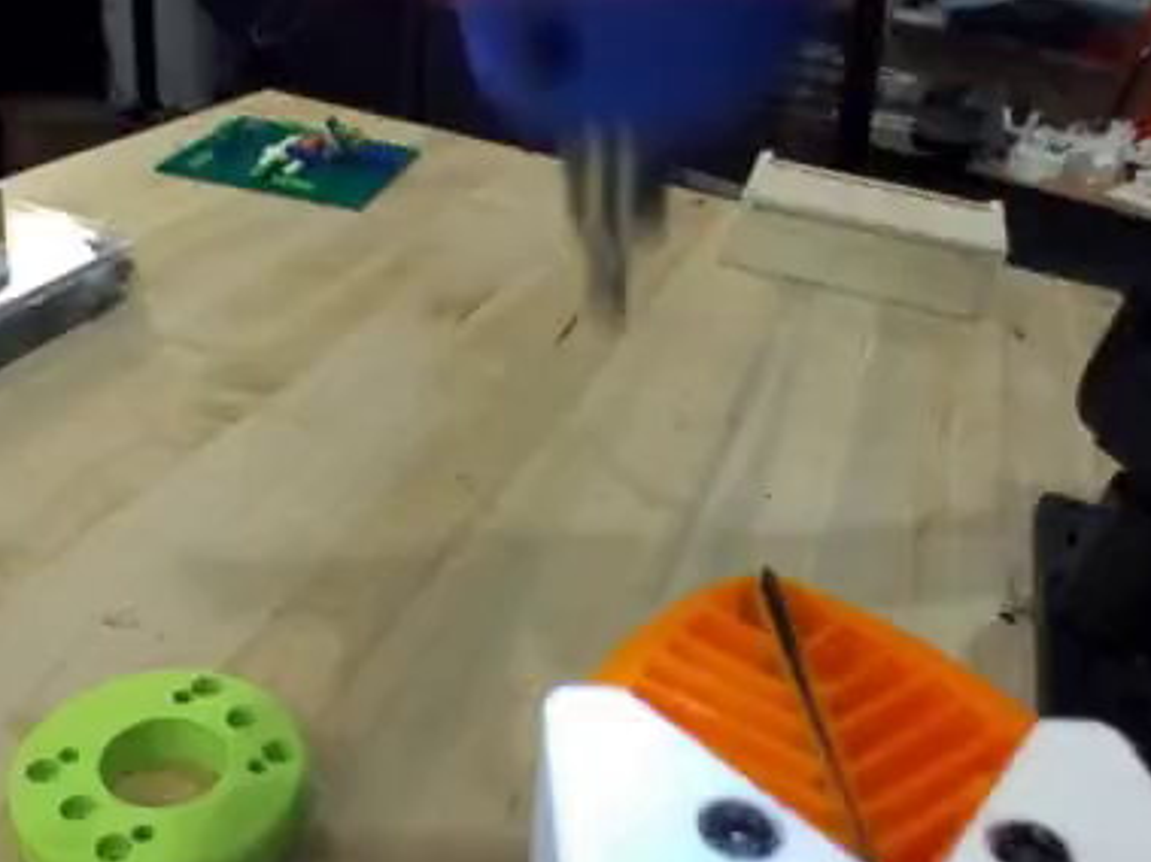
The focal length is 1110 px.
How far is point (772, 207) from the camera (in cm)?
87.3
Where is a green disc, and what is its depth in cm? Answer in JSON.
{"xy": [135, 860], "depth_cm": 30.3}
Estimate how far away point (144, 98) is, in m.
2.25
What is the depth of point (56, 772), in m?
0.33
